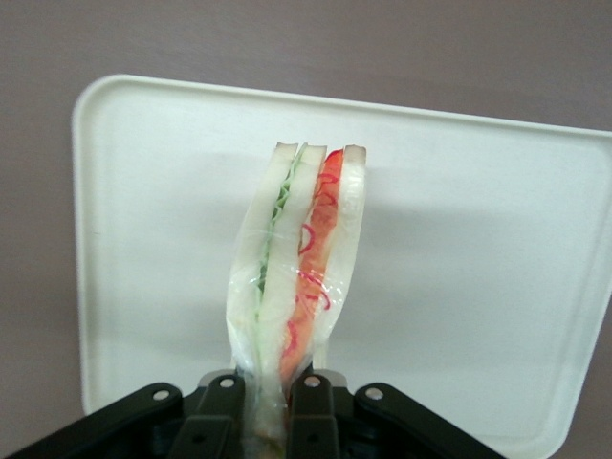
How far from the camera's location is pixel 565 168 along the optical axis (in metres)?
0.255

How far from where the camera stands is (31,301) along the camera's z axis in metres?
0.266

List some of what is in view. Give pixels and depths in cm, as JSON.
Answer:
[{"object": "tray", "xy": [478, 250], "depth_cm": 26.6}]

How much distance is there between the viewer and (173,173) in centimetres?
24.7

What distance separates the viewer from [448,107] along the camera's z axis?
24.4 centimetres

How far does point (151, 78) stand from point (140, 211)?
86mm

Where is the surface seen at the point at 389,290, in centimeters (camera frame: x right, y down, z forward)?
(5.9, 4.1, 27.0)

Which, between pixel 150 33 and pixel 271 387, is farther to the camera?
pixel 150 33

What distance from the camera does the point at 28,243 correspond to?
0.257 meters

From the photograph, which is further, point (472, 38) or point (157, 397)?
point (472, 38)

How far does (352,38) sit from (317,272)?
6.70 inches

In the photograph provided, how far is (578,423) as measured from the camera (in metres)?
0.304

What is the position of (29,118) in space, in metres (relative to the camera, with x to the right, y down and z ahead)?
(-0.180, -0.075, 0.238)

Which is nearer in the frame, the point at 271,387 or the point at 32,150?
the point at 271,387

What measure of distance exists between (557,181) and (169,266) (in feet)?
0.912

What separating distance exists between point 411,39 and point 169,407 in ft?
0.786

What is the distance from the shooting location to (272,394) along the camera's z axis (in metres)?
0.124

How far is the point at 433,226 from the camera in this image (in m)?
0.261
